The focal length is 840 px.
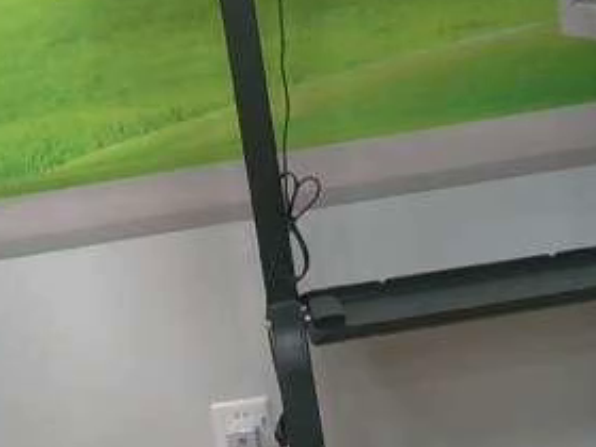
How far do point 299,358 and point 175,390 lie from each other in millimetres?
334

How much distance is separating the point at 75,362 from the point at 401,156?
556 mm

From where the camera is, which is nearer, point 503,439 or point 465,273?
point 465,273

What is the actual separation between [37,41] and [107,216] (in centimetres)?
25.7

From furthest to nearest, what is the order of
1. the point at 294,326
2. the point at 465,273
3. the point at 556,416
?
the point at 556,416 → the point at 465,273 → the point at 294,326

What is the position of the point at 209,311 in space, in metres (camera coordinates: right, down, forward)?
(-0.128, 0.129, 1.199)

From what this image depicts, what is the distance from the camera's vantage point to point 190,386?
1.21 m

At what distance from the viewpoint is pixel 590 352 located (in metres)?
1.22

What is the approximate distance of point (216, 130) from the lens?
1.18 m

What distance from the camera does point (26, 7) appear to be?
1159 mm

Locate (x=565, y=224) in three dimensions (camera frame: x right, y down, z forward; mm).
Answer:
(378, 4, 1203)

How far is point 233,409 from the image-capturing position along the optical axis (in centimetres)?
120.6

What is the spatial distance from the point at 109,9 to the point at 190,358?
1.646 ft

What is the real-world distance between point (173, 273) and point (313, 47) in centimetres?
37.1

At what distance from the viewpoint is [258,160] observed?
1.04 metres

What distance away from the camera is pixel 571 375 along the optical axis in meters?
1.22

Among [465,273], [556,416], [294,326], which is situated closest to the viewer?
[294,326]

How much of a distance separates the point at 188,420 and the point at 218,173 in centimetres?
36.5

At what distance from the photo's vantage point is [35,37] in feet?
3.81

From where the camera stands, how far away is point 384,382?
1214mm

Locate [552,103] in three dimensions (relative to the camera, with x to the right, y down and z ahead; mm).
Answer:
(351, -164, 1187)

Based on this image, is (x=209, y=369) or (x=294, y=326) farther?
(x=209, y=369)
